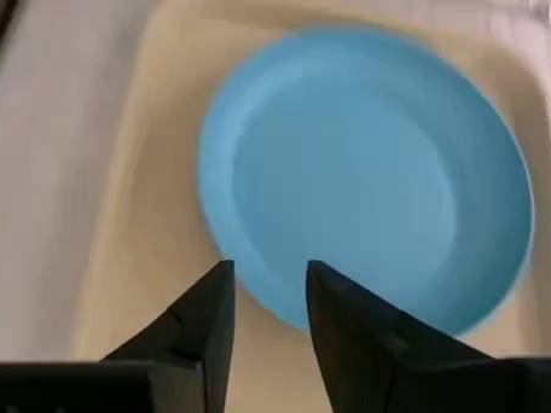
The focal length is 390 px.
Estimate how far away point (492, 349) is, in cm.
28.7
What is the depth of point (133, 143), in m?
0.308
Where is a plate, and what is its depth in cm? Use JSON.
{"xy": [363, 174], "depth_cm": 31.7}
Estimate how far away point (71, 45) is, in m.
0.345
